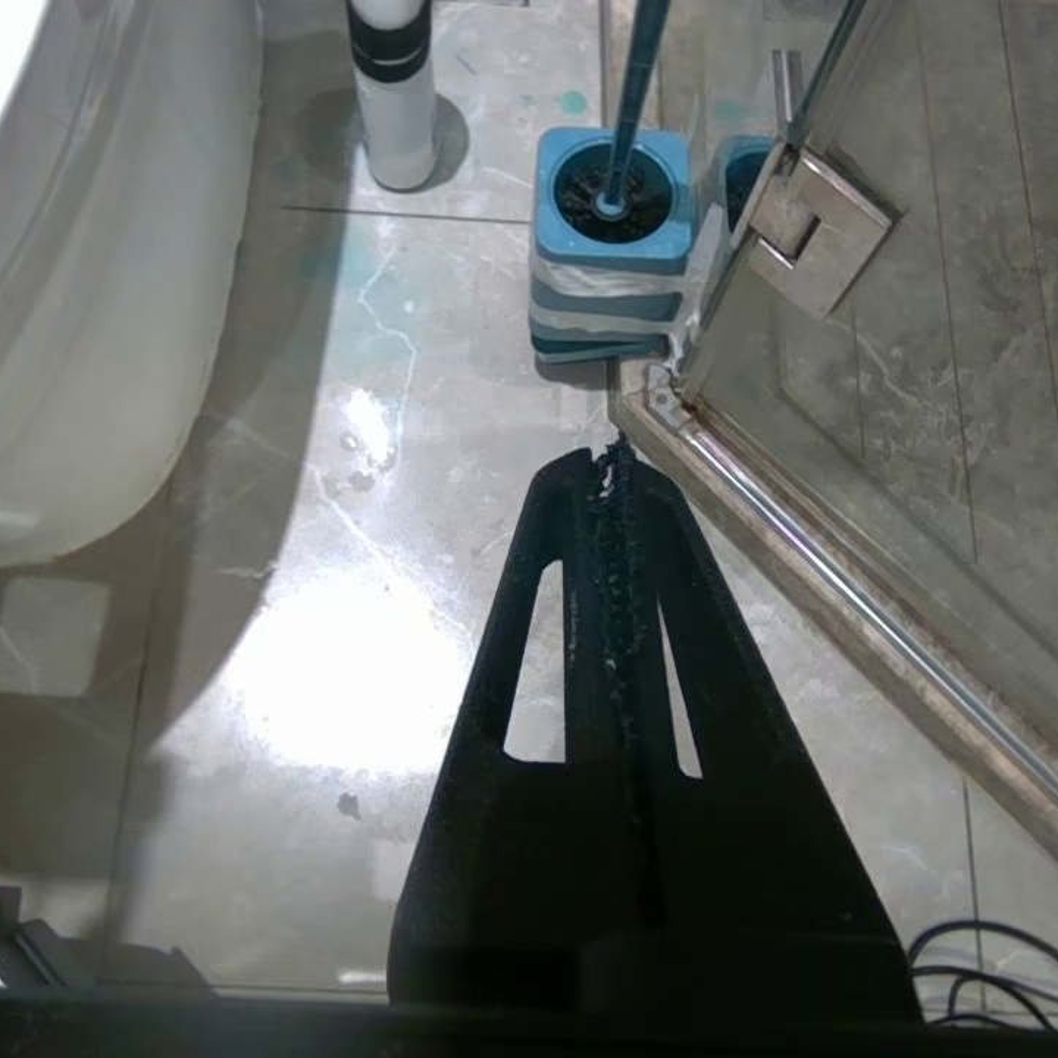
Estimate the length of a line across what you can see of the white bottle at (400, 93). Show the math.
Real size ~ 5.5 cm
Edges: (357, 96), (433, 91)
Size in pixels = sqrt((433 - 357)**2 + (96 - 91)**2) = 76 px
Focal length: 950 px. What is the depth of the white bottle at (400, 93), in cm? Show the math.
Depth = focal length * real size / size in pixels = 950 * 5.5 / 76 = 68.8 cm
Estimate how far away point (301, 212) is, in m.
0.774
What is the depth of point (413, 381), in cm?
72.3
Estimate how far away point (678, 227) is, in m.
0.571
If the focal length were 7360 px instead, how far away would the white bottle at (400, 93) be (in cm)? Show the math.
Depth = focal length * real size / size in pixels = 7360 * 5.5 / 76 = 532.6 cm
